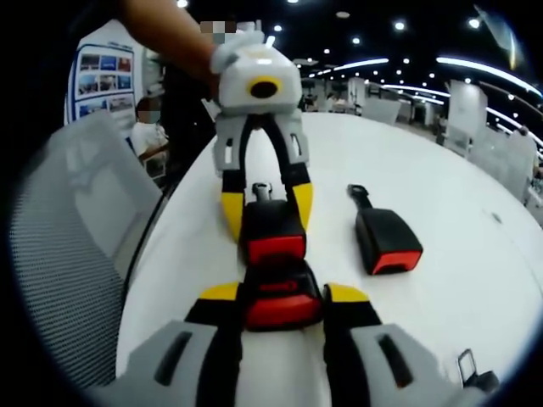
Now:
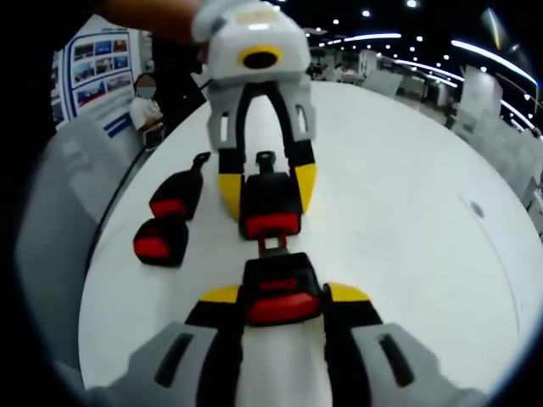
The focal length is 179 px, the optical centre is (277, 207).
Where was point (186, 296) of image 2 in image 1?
hidden
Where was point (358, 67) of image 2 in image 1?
[347, 95]
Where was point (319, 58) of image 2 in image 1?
[310, 89]
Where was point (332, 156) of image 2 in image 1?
[391, 186]
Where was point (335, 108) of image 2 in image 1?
[359, 139]
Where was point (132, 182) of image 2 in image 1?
[166, 212]
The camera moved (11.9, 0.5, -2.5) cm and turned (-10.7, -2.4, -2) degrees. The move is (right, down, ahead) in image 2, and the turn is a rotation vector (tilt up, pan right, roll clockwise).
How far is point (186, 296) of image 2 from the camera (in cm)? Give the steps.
Same point in image 1: hidden, so can't triangulate
Estimated depth ≈ 12.1 cm
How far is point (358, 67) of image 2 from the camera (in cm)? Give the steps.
Same point in image 1: (347, 95)
Lens distortion: too large to triangulate
Estimated depth ≈ 366.4 cm
